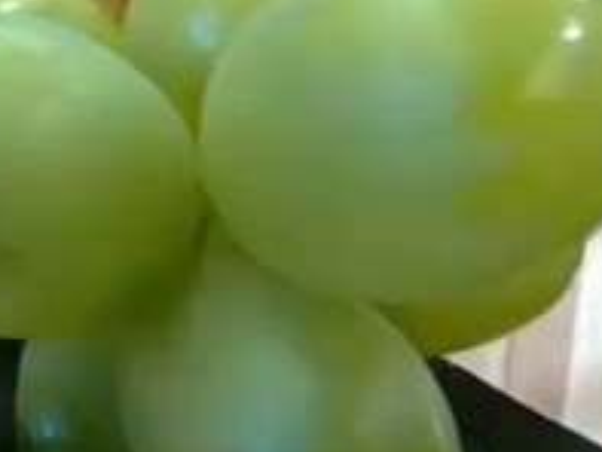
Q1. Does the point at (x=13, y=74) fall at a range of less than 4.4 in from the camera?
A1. yes

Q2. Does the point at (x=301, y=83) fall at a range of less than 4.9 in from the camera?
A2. yes

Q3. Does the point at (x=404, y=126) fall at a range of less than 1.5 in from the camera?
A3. no

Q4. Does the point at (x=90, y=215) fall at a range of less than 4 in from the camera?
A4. yes

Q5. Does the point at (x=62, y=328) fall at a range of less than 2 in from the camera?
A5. no

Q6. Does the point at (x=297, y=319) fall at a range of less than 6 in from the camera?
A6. yes

